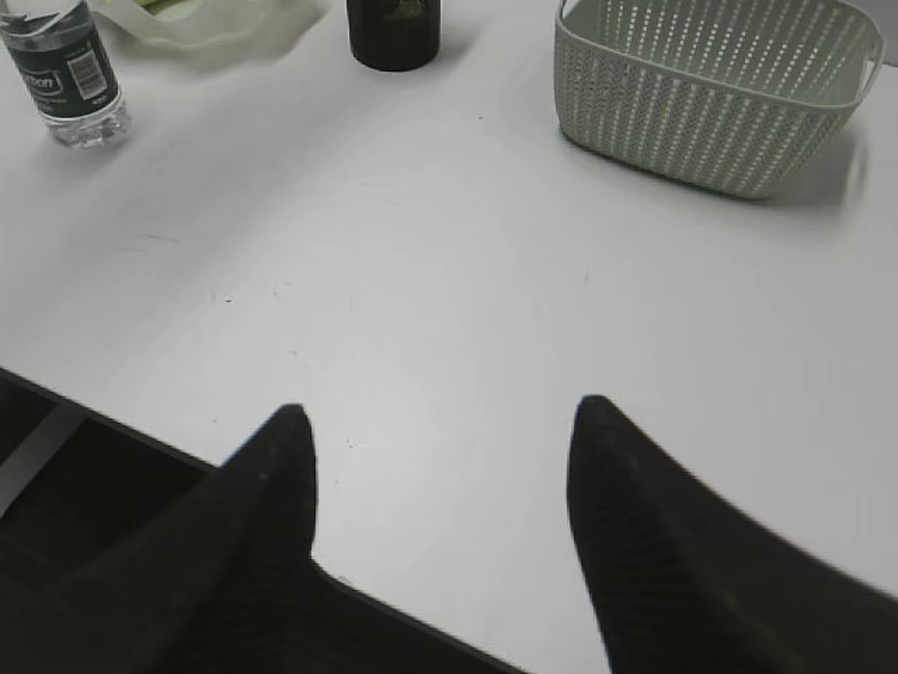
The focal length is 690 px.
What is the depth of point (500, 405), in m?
0.380
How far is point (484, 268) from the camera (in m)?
0.444
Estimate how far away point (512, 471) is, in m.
0.356
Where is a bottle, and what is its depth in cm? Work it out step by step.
Position in the image: (63, 77)
Edge pixels: (26, 83), (106, 53)
Apparent size = sqrt((106 - 26)^2 + (83 - 53)^2) = 85 px
Physical size: about 5.6 cm
Depth = focal length * physical size / apparent size = 690 * 5.6 / 85 = 45.5 cm
